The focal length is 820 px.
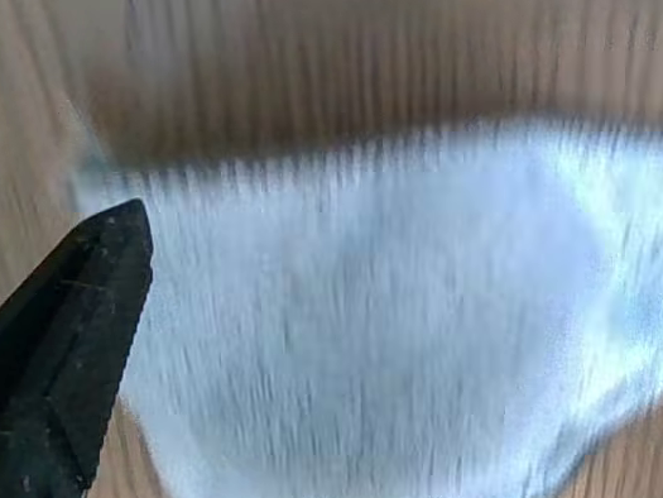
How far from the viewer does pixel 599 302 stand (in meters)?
0.202

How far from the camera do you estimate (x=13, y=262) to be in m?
0.211

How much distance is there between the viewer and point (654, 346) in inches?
8.43

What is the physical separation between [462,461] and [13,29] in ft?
0.497

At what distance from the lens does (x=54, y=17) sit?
18.4 centimetres

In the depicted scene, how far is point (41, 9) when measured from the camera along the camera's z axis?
18.3cm

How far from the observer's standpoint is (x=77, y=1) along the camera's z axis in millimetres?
183

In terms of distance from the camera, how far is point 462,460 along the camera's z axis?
0.218 m

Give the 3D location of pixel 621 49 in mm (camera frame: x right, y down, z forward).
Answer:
(66, -45, 186)

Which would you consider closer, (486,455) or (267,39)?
(267,39)

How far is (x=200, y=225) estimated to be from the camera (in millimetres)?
199

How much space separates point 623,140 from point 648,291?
41 mm

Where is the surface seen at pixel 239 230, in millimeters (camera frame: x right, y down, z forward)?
(-22, -4, 199)

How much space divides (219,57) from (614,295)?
0.111 m

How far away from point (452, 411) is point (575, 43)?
97 mm

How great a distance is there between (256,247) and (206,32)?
51mm

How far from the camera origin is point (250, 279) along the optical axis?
0.672 ft

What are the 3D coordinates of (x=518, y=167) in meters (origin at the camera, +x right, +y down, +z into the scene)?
(0.043, -0.019, 0.190)

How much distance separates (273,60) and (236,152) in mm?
24
